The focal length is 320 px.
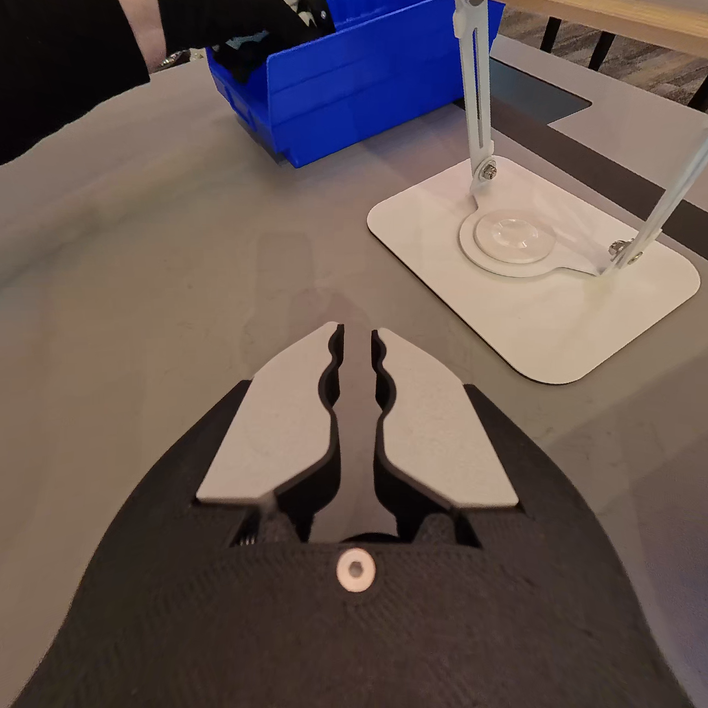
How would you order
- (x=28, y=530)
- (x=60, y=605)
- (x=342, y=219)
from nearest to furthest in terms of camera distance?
(x=60, y=605) → (x=28, y=530) → (x=342, y=219)

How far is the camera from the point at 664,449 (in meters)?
0.179

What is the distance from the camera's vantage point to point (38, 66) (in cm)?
23.9

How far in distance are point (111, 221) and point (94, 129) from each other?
24.3cm

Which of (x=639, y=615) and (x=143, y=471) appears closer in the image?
(x=639, y=615)

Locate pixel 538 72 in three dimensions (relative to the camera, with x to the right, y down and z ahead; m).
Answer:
(0.243, -0.372, 0.408)

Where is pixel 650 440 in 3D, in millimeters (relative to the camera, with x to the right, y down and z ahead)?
(170, 49, 182)

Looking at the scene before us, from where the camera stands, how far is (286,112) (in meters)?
0.301

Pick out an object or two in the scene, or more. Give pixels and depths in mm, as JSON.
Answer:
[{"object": "wooden board", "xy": [591, 8], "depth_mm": 115}, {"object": "grey table", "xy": [142, 297], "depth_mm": 279}]

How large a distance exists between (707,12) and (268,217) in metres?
0.297

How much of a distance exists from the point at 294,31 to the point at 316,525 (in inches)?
17.20

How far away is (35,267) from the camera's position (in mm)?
313

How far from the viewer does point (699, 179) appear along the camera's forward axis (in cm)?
28.2

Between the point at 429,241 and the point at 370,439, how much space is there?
178 mm

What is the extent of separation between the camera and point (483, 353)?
22.0 centimetres

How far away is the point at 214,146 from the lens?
0.398 meters

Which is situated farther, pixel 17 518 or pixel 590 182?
pixel 590 182

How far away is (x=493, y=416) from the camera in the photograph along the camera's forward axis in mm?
84
